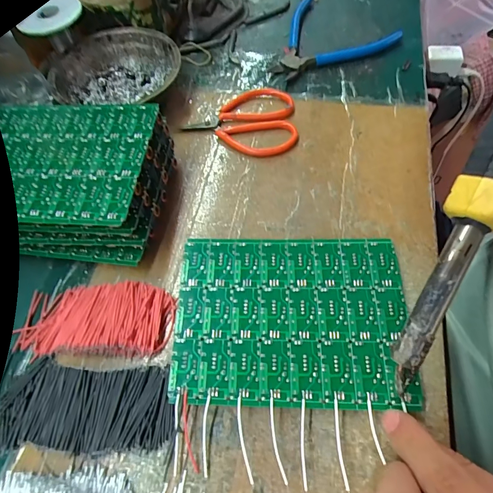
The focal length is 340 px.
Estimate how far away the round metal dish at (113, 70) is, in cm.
35.6
